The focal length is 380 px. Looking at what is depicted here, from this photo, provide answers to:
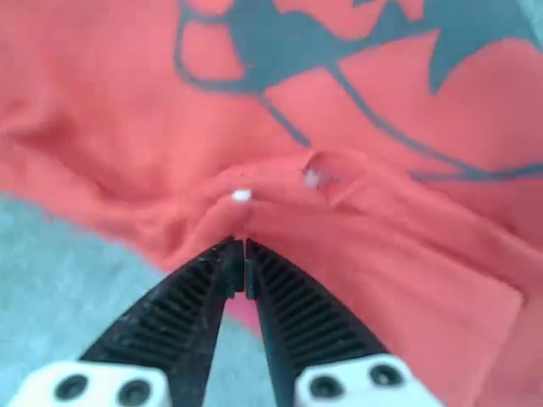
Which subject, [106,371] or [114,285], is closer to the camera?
[106,371]

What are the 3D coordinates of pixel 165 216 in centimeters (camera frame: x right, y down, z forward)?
(-3.5, 0.6, 13.3)

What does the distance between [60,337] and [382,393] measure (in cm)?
14.8

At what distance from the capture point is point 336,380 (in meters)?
0.076

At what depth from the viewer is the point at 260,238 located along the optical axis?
0.136 metres

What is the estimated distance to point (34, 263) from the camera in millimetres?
150

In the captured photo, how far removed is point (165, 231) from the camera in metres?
0.134

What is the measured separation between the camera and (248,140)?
126 millimetres

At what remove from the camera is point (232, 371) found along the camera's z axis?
175 millimetres

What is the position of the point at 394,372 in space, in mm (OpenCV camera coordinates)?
(26, 35, 78)

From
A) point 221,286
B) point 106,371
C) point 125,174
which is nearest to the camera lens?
point 106,371

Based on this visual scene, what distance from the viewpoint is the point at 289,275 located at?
0.113 meters

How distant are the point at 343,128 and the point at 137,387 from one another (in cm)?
8.8

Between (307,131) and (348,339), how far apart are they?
6.3 cm

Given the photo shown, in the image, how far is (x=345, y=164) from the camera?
122 mm

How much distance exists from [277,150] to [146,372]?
0.076m

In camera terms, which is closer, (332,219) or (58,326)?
(332,219)

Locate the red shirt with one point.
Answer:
(382, 127)
